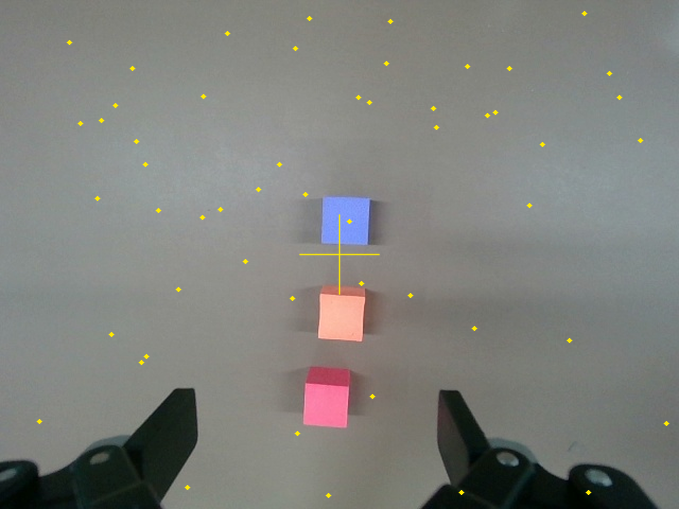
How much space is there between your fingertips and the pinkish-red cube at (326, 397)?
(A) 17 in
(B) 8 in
(A)

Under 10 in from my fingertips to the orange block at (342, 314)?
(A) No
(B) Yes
(A)

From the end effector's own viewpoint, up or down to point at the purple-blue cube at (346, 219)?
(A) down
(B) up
(B)

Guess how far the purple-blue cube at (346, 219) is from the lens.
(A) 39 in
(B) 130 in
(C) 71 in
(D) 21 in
(D)

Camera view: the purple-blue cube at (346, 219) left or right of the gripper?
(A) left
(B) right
(B)

